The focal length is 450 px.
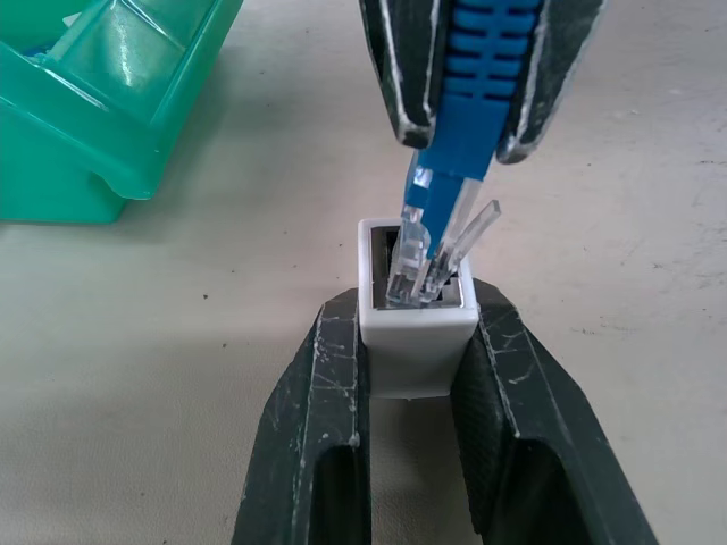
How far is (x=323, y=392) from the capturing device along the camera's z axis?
0.064m

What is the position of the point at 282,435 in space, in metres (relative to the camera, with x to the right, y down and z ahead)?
(-0.011, 0.022, 0.060)

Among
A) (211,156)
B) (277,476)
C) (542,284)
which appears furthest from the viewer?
(211,156)

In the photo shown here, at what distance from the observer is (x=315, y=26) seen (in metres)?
0.167

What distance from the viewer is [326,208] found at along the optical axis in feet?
0.378

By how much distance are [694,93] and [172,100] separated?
14.9 cm

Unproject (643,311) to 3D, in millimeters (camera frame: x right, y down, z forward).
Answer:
(60, 8, 95)

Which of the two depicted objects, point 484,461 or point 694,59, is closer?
point 484,461

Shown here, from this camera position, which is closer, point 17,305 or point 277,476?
point 277,476

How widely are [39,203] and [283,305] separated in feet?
0.225

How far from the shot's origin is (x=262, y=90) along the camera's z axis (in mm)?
145

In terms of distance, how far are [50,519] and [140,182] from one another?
0.214 ft

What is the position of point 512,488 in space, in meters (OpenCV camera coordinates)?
(0.021, 0.030, 0.062)

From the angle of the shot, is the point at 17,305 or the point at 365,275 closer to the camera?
the point at 365,275

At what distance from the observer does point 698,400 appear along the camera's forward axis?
84mm

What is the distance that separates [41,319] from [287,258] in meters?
0.058

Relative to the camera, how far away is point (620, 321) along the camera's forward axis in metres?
0.093

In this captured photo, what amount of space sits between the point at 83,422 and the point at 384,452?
60 mm

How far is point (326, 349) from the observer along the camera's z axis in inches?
2.79

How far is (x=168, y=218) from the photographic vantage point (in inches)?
4.53

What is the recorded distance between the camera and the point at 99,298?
10.3cm

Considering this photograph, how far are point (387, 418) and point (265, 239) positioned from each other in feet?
0.174

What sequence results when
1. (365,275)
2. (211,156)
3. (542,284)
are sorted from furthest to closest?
(211,156) → (542,284) → (365,275)
